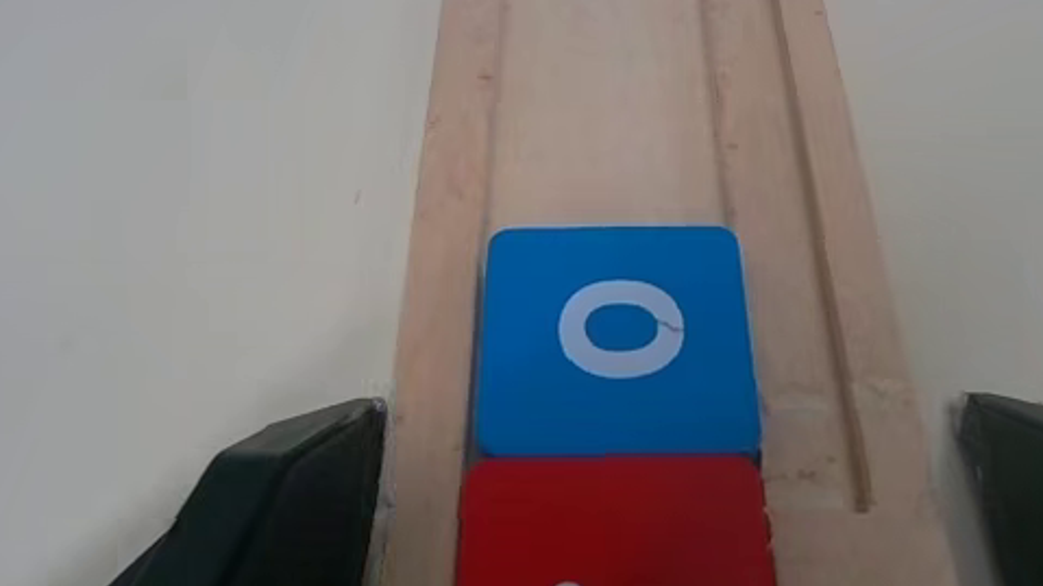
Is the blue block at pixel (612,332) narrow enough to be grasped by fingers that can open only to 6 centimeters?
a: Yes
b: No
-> a
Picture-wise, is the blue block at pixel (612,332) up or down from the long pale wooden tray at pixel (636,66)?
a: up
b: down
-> b
